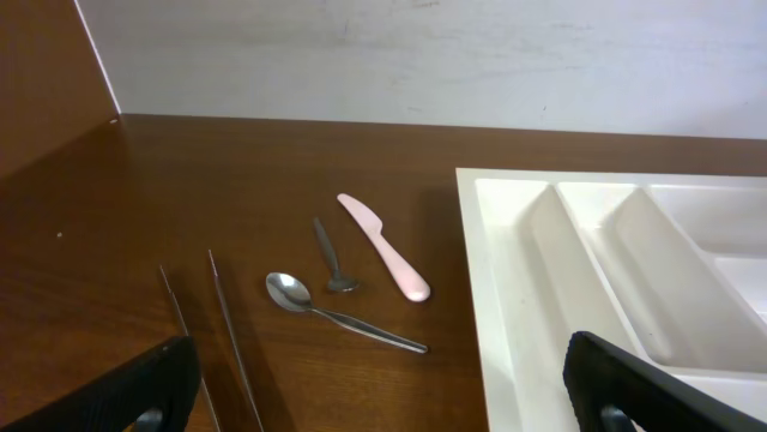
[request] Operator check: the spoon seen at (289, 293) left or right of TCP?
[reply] left
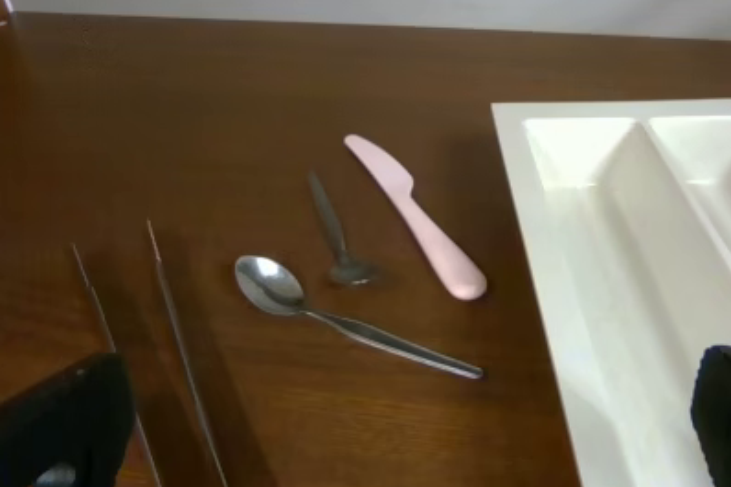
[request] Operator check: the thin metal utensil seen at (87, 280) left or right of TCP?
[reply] left
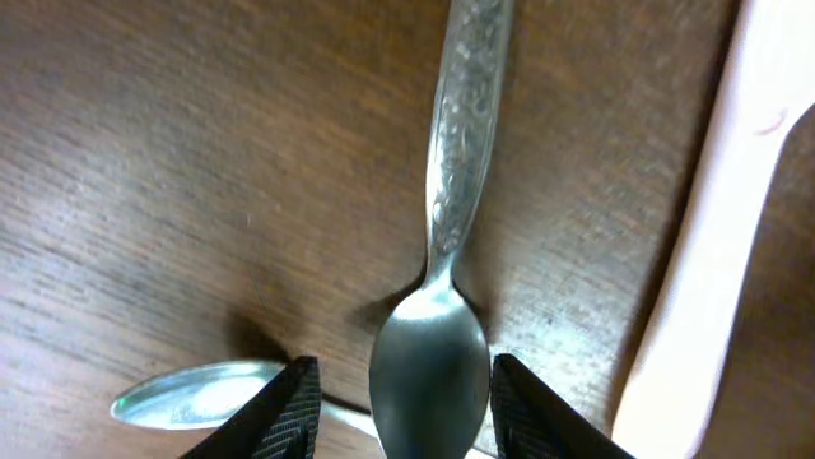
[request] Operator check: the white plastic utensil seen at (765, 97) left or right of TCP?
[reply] right
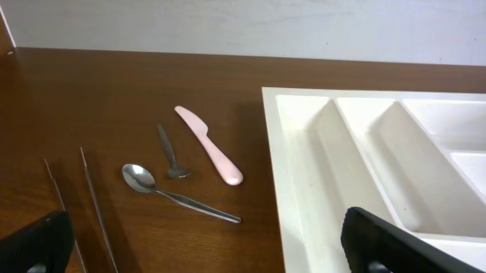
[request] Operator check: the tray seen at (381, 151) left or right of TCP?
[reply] right
